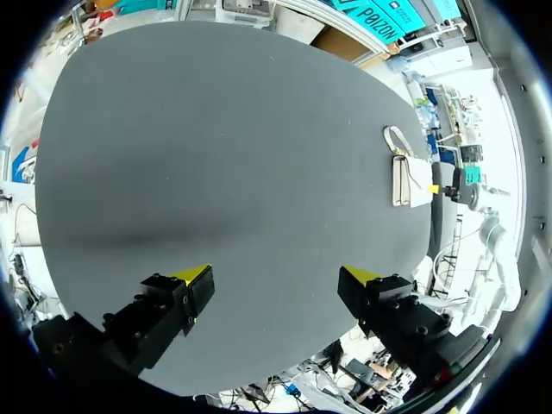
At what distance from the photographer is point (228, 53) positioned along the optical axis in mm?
209

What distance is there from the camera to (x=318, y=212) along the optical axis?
11.36 inches

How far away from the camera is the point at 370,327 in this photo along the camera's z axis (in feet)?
0.211

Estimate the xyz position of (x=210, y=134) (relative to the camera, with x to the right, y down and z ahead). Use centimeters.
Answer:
(-8.3, -8.9, 20.8)

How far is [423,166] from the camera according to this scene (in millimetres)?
401

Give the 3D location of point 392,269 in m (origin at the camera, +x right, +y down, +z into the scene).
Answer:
(0.339, 0.187, 0.430)

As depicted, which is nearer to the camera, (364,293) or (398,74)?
(364,293)

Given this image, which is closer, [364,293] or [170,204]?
[364,293]

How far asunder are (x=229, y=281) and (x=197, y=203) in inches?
4.37

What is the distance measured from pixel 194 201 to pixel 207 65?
0.663 feet

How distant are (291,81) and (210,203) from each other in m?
0.240

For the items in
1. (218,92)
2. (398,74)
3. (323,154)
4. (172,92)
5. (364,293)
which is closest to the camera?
(364,293)

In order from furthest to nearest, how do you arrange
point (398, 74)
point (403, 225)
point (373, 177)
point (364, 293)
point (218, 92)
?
point (398, 74), point (403, 225), point (373, 177), point (218, 92), point (364, 293)

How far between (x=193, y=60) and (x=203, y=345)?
1.405 ft

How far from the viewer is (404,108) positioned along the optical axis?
49.4 centimetres

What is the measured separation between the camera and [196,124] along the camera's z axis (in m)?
0.199

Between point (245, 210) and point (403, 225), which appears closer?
point (245, 210)

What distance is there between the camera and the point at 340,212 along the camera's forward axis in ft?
1.022

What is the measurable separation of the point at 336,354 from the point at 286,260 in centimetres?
117.0

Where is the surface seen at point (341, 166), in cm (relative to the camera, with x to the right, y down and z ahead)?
(11.9, -7.1, 31.1)

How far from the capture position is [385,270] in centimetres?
40.8

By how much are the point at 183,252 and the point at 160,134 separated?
0.485 ft

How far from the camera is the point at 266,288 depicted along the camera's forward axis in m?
0.249
